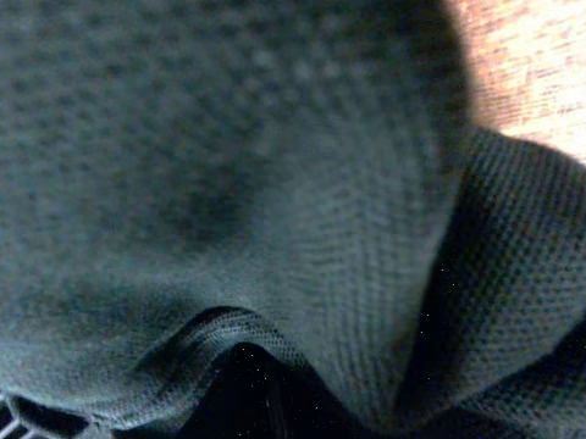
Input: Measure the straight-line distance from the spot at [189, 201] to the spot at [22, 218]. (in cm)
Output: Approx. 2.7 centimetres.
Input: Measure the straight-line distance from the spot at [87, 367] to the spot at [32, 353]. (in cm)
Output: Approx. 1.1 centimetres.
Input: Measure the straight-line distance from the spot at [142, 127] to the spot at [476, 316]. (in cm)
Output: Approx. 6.4 centimetres.
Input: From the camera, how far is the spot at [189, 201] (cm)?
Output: Approx. 6.6 centimetres.
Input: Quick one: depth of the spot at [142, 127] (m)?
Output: Approx. 0.056 metres.
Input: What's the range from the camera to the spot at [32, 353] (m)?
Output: Approx. 0.076 metres.
